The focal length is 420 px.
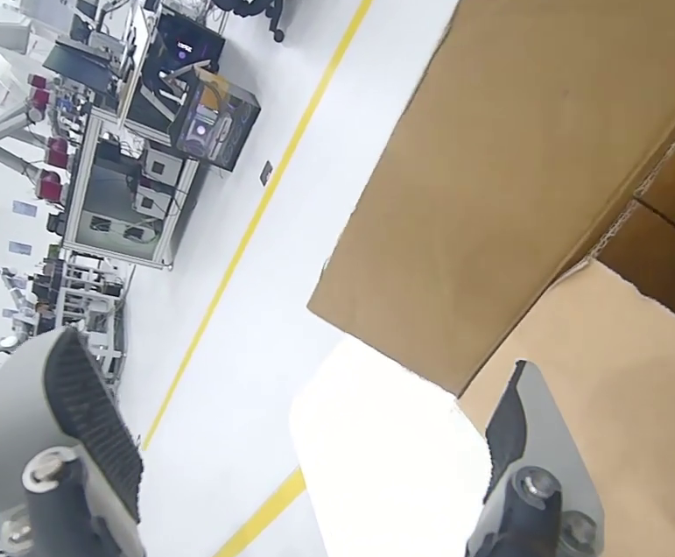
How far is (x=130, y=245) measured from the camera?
3443mm

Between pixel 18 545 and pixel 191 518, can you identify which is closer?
pixel 18 545

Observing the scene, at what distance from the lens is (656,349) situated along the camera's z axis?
20.3 centimetres

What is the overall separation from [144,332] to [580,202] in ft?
13.934

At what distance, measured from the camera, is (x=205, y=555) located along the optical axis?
82.14 inches

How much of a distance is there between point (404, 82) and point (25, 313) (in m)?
4.943

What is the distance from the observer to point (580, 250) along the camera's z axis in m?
0.248

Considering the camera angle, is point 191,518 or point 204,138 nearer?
point 191,518

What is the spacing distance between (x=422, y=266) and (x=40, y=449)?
22.5 centimetres

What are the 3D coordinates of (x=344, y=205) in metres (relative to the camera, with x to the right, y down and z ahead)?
(0.027, -0.300, 1.818)

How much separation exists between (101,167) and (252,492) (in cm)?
290.4

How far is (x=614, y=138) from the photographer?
0.225 m

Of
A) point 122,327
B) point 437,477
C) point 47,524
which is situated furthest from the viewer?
point 122,327

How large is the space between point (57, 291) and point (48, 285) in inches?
6.72

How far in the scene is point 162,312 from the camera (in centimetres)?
357.7

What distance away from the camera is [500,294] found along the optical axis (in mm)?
266

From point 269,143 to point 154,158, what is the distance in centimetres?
116.5

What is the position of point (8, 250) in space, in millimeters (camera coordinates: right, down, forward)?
(-4594, -432, 5485)

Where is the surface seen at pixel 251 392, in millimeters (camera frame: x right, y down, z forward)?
(-440, 585, 2083)

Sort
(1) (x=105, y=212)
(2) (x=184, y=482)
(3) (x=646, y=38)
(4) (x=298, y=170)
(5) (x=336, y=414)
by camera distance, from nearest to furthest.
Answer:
(3) (x=646, y=38)
(5) (x=336, y=414)
(4) (x=298, y=170)
(2) (x=184, y=482)
(1) (x=105, y=212)

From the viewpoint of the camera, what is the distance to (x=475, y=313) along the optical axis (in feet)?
0.893

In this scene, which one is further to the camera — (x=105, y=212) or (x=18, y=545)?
(x=105, y=212)

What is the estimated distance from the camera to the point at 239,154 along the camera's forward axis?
2.882 meters
